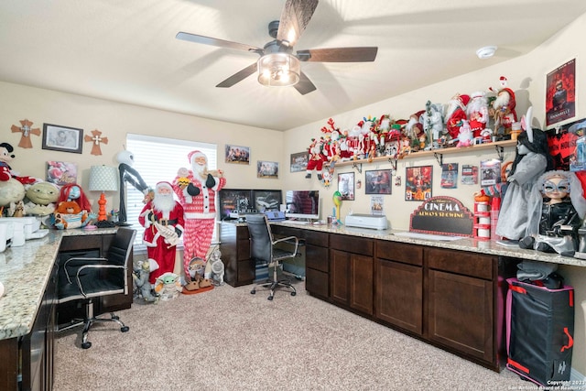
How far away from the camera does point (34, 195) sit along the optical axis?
107 inches

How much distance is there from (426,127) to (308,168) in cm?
165

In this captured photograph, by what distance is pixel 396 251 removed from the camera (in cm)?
247

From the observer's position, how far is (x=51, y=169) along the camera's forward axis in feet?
9.89

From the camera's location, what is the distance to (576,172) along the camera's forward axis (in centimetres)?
176

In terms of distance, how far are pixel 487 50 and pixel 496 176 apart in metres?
0.98

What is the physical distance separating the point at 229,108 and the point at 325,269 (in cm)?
227

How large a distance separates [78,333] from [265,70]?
2665 millimetres

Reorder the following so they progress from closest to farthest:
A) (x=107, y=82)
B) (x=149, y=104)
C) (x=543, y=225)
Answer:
(x=543, y=225)
(x=107, y=82)
(x=149, y=104)

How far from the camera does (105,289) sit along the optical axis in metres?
2.29

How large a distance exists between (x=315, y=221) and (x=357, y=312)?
1.37 m

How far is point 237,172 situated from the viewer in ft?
14.2

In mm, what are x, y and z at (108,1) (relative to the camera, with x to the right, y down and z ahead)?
(-1073, -1129, 1672)

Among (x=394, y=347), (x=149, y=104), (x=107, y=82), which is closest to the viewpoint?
(x=394, y=347)

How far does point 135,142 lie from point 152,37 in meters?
1.86

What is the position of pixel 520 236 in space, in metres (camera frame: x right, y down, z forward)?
(1.60, 0.29, 2.02)

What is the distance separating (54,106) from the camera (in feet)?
10.0

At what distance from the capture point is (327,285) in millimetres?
3119

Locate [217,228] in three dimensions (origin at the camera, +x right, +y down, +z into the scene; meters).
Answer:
(-1.08, 0.47, 4.12)

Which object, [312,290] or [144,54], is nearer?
[144,54]

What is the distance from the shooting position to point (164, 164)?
3744mm

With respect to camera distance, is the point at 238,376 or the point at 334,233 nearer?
the point at 238,376

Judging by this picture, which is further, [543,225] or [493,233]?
[493,233]
